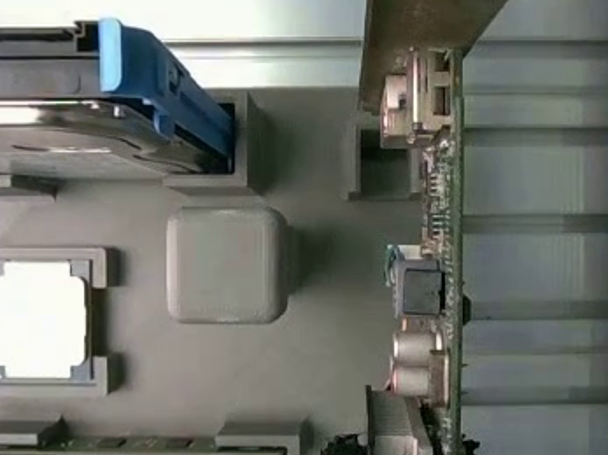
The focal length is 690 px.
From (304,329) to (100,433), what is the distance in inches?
4.09

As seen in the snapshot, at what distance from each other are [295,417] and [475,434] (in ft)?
0.27

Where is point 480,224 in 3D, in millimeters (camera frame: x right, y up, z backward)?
(81, 1, -310)

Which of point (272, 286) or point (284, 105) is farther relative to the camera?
point (284, 105)

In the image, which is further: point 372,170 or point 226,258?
point 372,170

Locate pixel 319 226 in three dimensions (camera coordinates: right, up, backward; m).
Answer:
(0.007, 0.000, -0.312)

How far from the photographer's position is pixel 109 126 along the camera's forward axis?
0.602 feet

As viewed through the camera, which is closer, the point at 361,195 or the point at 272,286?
the point at 272,286

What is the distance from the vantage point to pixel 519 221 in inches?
12.12

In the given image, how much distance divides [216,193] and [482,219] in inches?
4.70

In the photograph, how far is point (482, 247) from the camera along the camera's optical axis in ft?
1.02

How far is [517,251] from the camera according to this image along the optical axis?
1.010ft

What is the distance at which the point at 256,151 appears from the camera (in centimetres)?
29.1

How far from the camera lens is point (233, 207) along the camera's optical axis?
0.17 metres

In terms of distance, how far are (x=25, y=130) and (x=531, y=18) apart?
0.23m

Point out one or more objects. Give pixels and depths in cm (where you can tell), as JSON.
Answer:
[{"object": "gpu", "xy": [442, 298]}, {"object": "gray tray", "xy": [312, 373], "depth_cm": 31.0}]

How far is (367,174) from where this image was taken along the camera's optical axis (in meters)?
0.29

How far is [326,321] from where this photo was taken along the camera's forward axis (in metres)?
0.31
